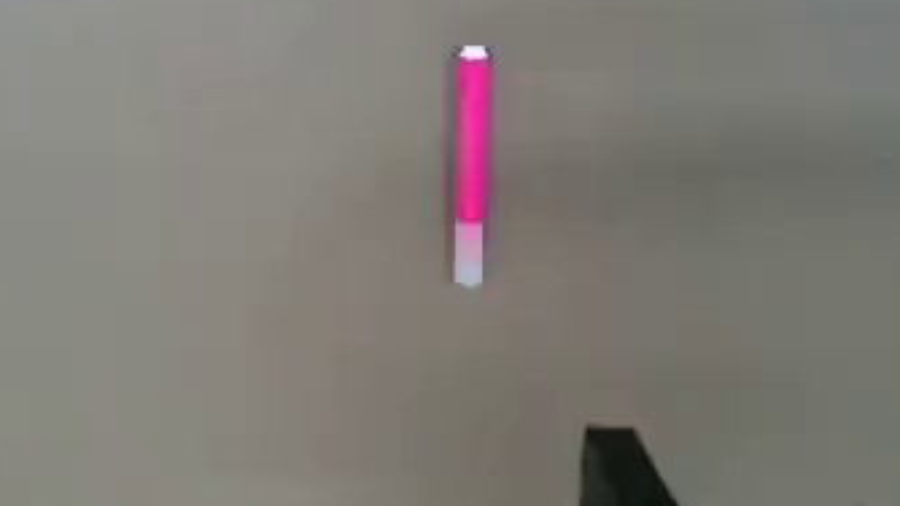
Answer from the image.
In the gripper's own frame, what is the left/right and up/down move toward the pink marker near (472, 60)? Measure in metres. No need to be exact. Positive means right and up.
[0.07, 0.02]

What's the approach distance from the fingertips to the pink marker near (472, 60)? Measure in metres. No need to be exact.
0.41

